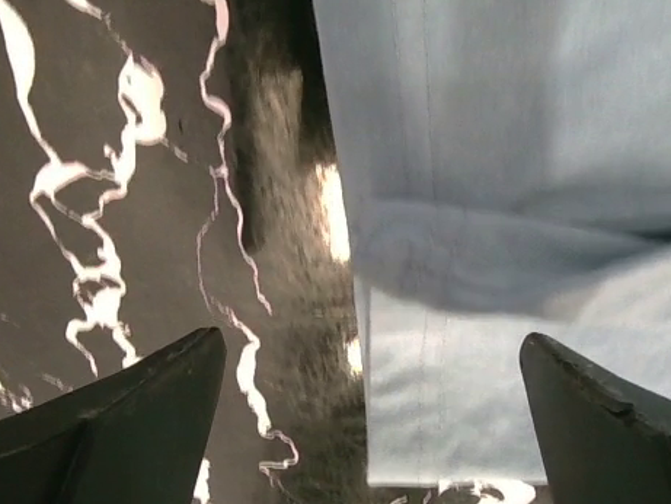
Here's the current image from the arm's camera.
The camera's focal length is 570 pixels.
<question>camera to the spot at <402, 350> distance pls
I need it in mm.</question>
<answer>181 mm, roughly.</answer>
<question>which is deeper the spot at <191, 35> or the spot at <109, 200></question>
<answer>It's the spot at <109, 200>.</answer>
<question>What is the Euclidean distance between the spot at <109, 200> and the spot at <191, 35>, in mm?</question>
<answer>Best guess: 52 mm.</answer>
<question>the depth at the spot at <338, 258>, in mm?</question>
<answer>The spot at <338, 258> sits about 162 mm away.</answer>
<question>Given the spot at <287, 112> and the spot at <118, 343>, return the one closer to the camera.</question>
<answer>The spot at <287, 112>.</answer>
